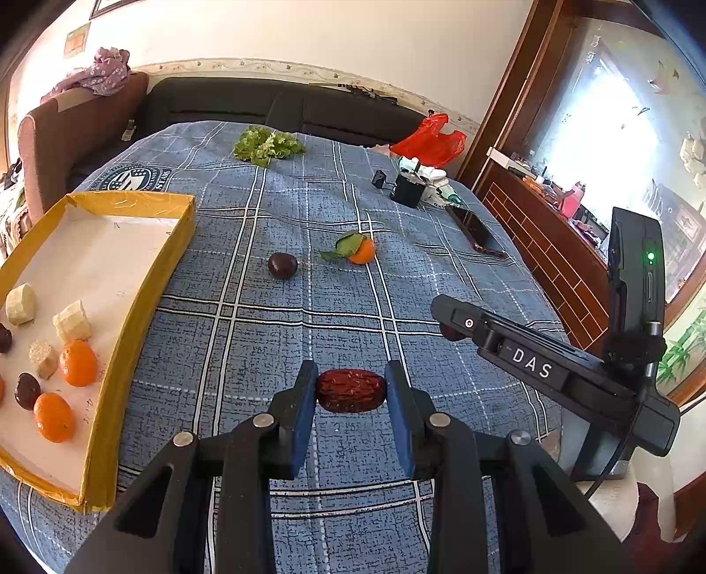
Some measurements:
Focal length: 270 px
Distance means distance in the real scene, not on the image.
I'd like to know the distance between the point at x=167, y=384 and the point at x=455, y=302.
~21.4 cm
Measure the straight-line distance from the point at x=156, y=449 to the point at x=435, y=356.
~25.6 cm
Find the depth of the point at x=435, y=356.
Around 25.7 cm.
